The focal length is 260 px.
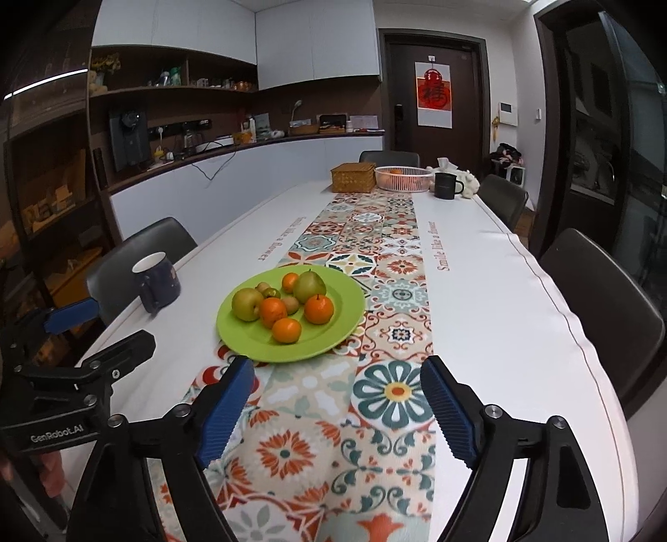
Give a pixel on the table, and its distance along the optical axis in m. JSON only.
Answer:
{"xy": [492, 300], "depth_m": 0.374}

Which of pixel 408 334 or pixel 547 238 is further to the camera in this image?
pixel 547 238

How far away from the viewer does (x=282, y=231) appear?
2.203 feet

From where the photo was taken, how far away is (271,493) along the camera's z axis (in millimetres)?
170

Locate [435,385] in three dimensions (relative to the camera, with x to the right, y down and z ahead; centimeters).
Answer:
(4.2, 4.2, 10.0)

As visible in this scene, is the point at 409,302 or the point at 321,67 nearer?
the point at 409,302

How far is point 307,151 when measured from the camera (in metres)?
1.926

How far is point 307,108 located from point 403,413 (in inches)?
96.42

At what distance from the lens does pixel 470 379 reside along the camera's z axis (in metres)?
0.260

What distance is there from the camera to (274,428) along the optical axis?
22.9 cm

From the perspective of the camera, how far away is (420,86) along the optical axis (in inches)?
68.47

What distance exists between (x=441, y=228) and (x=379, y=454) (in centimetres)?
58.8

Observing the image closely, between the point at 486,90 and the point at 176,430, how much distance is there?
2.626 metres

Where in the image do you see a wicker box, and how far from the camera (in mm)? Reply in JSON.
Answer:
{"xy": [353, 177], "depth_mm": 949}

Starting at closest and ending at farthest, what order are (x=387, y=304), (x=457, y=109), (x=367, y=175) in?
1. (x=387, y=304)
2. (x=367, y=175)
3. (x=457, y=109)

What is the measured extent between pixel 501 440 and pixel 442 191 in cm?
97.9

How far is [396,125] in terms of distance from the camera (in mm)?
2015

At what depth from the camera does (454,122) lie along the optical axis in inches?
73.38

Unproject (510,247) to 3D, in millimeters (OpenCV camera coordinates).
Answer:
(433, -100, 536)
